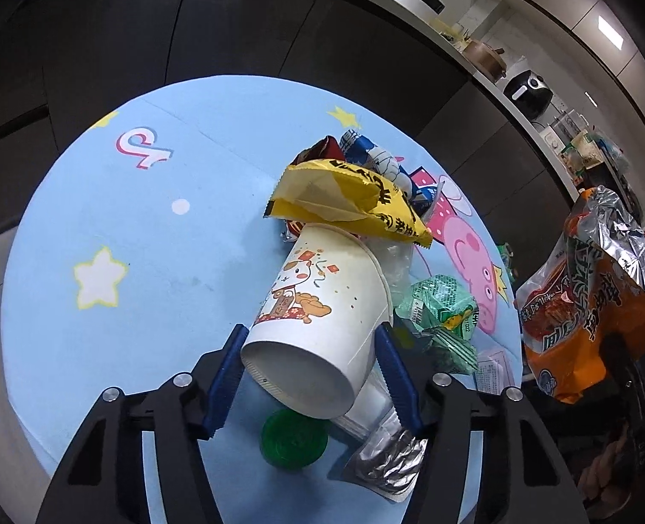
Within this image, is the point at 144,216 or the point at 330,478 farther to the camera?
the point at 144,216

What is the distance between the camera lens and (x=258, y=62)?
556mm

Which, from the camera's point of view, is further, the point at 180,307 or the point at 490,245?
the point at 490,245

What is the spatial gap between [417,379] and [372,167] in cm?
13.9

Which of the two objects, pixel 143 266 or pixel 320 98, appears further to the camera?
pixel 320 98

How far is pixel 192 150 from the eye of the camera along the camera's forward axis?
0.179m

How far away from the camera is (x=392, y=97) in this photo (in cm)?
96.4

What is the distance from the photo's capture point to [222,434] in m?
0.108

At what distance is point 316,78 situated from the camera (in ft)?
2.335

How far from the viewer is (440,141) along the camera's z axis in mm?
1275

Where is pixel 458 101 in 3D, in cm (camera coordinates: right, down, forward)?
(75.0, -87.5, 108.9)

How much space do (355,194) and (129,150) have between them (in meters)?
0.180

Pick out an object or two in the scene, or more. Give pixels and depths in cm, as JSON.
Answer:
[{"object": "foil pouch", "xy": [388, 461], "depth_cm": 12.5}, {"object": "yellow wrapper", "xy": [350, 202], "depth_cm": 11.8}, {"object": "round blue table", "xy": [129, 245], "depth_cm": 12.8}, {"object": "white paper cup", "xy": [321, 321], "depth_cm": 9.9}, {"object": "green lid", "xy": [293, 438], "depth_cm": 11.6}, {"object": "green packet", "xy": [444, 317], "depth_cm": 14.3}]

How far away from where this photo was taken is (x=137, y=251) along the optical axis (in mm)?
129

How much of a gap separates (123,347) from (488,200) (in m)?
1.502

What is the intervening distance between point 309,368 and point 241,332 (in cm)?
3.3

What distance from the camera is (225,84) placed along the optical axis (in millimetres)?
240

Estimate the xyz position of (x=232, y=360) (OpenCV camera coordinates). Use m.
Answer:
(-0.034, 0.037, 0.091)
